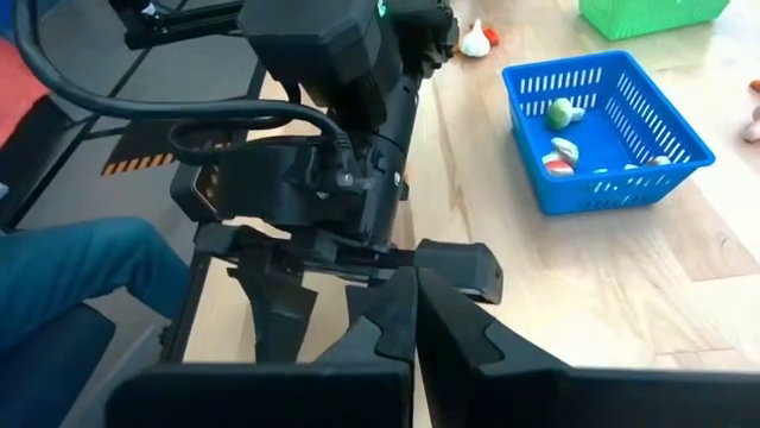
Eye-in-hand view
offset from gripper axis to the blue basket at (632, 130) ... Right 209mm, then up 9mm.
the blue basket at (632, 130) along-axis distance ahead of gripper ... 247mm.
